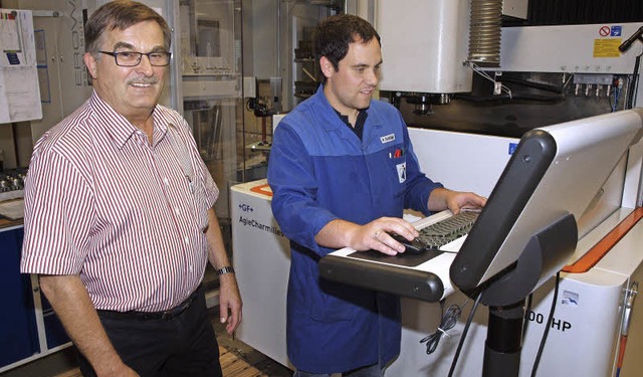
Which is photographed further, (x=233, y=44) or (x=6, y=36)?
(x=233, y=44)

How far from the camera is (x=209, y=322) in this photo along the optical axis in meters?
1.58

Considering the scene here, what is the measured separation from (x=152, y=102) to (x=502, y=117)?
1.36m

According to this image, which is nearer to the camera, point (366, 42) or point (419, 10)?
point (366, 42)

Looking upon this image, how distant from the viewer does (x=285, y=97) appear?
3533 mm

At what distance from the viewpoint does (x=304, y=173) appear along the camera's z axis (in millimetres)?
1372

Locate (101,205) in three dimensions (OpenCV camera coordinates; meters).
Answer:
(-0.51, 0.04, 1.19)

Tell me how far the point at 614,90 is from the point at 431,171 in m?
0.68

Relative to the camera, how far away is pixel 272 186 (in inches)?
54.2

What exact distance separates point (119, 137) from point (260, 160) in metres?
2.11

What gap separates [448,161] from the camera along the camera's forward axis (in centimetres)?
180

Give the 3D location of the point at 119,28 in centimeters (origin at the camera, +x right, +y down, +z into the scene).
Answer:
(-49, -39, 125)

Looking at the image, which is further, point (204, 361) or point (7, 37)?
point (7, 37)

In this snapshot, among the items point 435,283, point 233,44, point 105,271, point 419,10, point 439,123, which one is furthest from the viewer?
point 233,44

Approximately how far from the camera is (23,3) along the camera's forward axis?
8.87ft

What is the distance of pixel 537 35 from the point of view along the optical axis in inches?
73.8

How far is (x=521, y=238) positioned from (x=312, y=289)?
0.84 metres

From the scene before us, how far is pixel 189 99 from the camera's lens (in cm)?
276

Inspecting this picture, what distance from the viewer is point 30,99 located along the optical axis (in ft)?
8.43

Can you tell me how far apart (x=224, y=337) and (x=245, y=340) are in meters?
0.37

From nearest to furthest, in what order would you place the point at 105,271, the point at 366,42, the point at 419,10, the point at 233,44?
the point at 105,271 < the point at 366,42 < the point at 419,10 < the point at 233,44

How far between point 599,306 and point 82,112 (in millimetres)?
1416

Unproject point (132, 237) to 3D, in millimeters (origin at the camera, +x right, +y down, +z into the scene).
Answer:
(-461, 120, 1246)
